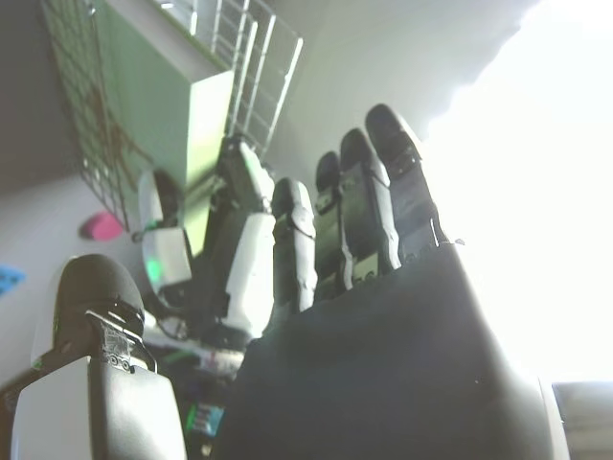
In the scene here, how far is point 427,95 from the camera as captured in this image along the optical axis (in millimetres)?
369

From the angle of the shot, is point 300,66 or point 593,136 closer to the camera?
point 593,136

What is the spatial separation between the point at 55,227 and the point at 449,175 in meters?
0.513

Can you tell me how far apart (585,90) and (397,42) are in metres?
0.198

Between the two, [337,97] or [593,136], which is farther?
[337,97]

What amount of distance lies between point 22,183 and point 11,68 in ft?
0.418

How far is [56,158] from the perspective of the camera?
32.3 cm

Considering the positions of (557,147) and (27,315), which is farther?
(27,315)

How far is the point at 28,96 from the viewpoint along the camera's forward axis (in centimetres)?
26.2

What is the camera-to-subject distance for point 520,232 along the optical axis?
41.3cm

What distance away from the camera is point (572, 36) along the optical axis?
0.286 m

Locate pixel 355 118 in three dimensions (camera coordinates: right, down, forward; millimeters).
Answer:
(43, -163, 422)

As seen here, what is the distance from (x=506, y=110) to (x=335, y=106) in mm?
207

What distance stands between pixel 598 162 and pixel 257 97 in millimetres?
417

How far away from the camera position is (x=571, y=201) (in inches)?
14.40

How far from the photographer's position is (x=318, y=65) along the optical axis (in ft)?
1.334

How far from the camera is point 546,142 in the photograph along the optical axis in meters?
0.343

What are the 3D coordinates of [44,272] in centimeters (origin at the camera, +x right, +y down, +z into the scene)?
(-40.5, 4.9, 44.2)

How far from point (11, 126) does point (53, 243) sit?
197 millimetres

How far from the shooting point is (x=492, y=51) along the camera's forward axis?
0.320 metres

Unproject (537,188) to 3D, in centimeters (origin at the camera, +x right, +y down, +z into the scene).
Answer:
(25.7, -6.1, 37.3)
